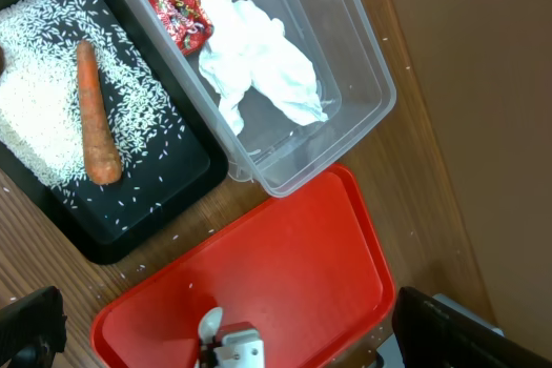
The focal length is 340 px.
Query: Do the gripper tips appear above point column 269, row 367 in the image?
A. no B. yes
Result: B
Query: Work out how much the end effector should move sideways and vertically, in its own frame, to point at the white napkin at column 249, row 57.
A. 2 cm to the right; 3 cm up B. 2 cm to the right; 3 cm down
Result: A
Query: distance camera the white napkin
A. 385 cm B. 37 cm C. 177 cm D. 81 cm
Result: B
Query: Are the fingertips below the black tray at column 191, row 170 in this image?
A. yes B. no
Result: A
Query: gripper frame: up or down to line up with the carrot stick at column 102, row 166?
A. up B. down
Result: B
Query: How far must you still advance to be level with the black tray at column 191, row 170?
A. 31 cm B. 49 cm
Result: A
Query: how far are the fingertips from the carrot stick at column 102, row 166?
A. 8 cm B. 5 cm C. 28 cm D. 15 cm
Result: C
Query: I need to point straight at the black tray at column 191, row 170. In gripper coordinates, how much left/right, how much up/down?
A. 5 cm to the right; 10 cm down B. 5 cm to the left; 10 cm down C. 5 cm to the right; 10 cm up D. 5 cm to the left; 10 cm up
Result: B
